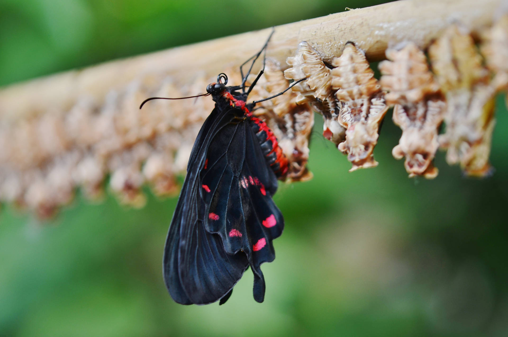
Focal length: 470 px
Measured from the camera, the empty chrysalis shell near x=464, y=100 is 8 centimeters away.
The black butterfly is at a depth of 10 centimeters.
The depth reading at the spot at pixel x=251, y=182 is 10 centimeters.
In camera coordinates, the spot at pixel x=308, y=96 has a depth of 9 centimeters.
